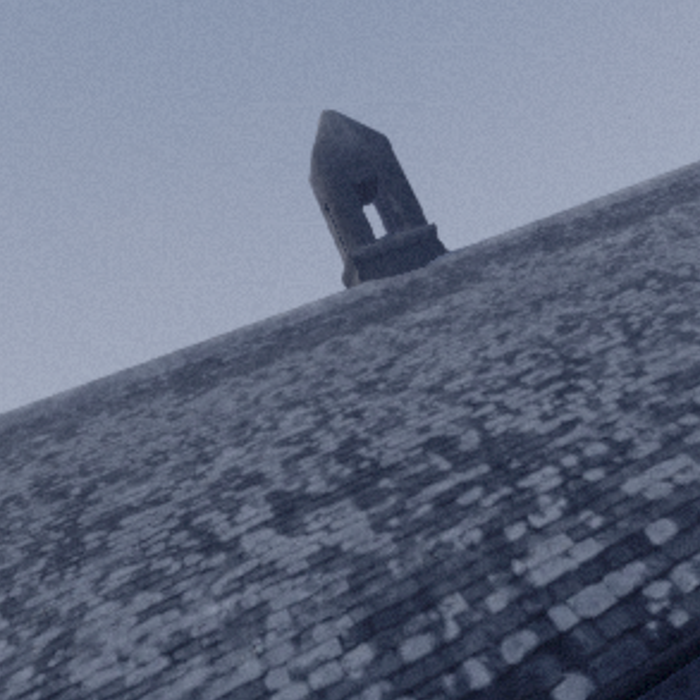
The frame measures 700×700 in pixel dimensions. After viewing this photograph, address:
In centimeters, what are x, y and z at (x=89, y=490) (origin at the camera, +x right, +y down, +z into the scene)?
(-333, 173, 1145)

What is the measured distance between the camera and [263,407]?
1220cm

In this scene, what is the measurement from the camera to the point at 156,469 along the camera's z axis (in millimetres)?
11480

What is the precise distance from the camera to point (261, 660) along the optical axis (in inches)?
320

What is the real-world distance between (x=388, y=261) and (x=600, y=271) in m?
4.08

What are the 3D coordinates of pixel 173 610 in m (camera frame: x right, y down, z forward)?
(-1.72, 2.59, 9.01)

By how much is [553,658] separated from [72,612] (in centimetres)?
520

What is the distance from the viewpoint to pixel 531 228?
1517 centimetres

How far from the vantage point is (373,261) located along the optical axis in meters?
14.8

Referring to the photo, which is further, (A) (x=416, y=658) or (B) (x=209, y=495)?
(B) (x=209, y=495)

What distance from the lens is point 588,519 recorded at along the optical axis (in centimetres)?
833

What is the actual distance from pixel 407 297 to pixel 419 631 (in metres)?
7.41

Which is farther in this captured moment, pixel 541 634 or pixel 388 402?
pixel 388 402

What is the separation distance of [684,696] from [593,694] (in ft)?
2.97

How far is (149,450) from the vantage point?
39.3 feet

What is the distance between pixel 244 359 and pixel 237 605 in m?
5.59

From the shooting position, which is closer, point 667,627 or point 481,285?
point 667,627

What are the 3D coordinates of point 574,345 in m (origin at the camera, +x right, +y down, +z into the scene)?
(3.46, -0.09, 11.42)

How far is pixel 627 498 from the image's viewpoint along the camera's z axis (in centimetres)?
842

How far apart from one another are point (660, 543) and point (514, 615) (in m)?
1.65

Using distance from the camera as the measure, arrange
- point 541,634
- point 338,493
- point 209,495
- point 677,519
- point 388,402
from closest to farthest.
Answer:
1. point 541,634
2. point 677,519
3. point 338,493
4. point 209,495
5. point 388,402

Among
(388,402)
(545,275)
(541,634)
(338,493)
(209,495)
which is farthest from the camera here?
(545,275)

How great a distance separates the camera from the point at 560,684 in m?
6.94
